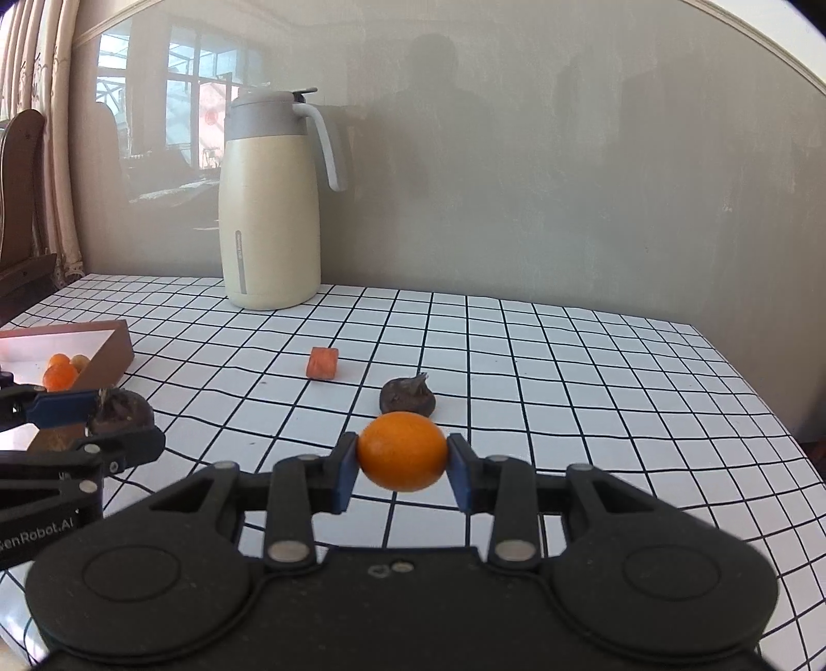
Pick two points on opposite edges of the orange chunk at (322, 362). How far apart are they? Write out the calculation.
True span: about 2.8 cm
Opposite edges: (320, 379), (324, 348)
Apparent span = sqrt((324 - 320)^2 + (379 - 348)^2) = 31 px
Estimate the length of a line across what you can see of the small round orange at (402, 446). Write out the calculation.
True span: about 2.9 cm
Opposite edges: (402, 411), (402, 491)
Apparent span = 491 - 411 = 80 px
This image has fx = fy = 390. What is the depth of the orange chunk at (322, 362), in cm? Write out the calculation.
Depth = focal length * true span / apparent span = 390 * 2.8 / 31 = 35.2 cm
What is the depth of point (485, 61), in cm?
39.9
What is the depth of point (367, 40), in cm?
40.3
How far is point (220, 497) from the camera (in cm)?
7.2
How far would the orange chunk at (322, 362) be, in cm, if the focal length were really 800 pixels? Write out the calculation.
Depth = focal length * true span / apparent span = 800 * 2.8 / 31 = 72.3 cm
